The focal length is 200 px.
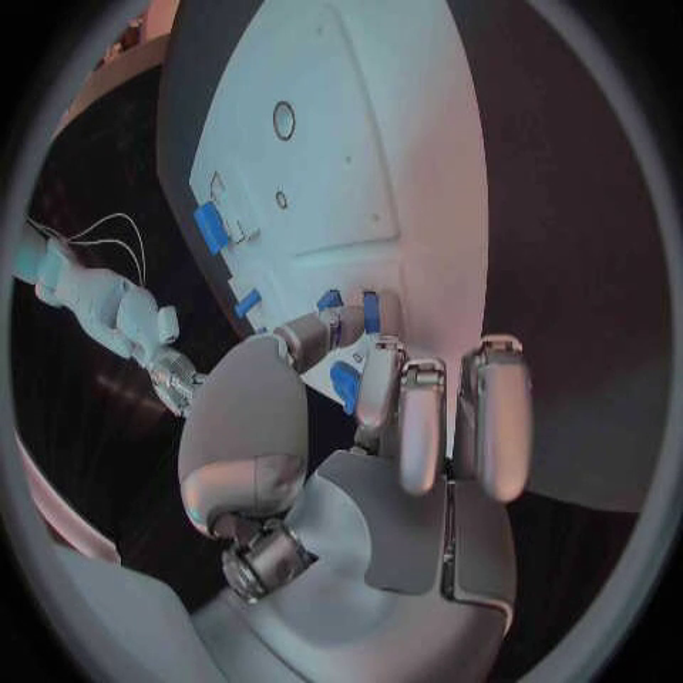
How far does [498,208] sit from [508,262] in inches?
0.99

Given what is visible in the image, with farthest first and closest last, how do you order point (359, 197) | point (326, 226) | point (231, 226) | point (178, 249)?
point (178, 249) > point (231, 226) > point (326, 226) > point (359, 197)

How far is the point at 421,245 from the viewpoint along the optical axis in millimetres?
105

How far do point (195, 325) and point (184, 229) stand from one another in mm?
249

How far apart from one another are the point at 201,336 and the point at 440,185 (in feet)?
2.351

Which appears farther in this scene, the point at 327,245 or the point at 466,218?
the point at 327,245

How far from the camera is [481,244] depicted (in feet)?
0.272

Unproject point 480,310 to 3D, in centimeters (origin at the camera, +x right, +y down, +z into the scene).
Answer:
(8.5, -1.6, 10.3)

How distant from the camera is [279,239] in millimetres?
179

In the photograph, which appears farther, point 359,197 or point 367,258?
point 367,258

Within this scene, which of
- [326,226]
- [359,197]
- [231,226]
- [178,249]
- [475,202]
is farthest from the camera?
[178,249]

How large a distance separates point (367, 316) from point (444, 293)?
5.6cm

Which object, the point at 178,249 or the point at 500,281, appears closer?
the point at 500,281

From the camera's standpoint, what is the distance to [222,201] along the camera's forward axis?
169mm

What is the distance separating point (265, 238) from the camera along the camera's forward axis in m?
0.192

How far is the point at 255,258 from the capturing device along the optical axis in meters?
0.228

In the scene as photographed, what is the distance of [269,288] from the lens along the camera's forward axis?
9.45 inches

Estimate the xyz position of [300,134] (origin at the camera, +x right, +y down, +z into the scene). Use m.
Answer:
(-0.028, -0.107, 0.094)

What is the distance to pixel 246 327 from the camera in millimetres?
461

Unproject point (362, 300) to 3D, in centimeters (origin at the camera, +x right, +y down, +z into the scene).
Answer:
(1.3, -2.6, 14.8)

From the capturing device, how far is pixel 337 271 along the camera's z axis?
0.152m

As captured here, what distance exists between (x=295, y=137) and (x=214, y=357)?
68.7cm

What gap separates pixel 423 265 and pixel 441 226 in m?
0.024
